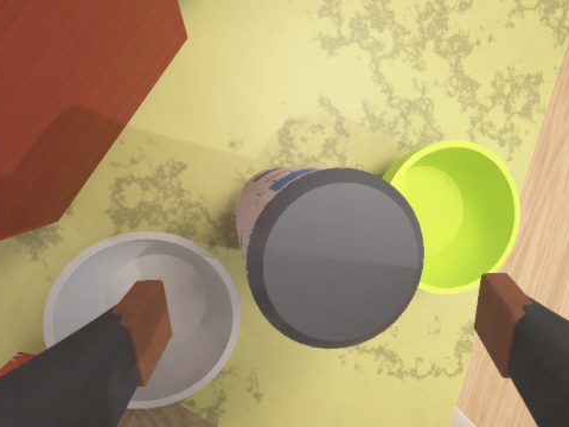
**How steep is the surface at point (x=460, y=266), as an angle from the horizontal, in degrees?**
76

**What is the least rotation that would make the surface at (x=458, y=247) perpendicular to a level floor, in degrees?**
31

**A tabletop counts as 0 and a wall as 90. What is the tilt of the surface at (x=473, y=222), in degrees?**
61

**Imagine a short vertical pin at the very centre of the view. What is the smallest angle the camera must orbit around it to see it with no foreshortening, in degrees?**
80

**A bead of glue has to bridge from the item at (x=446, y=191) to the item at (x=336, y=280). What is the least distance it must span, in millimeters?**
20

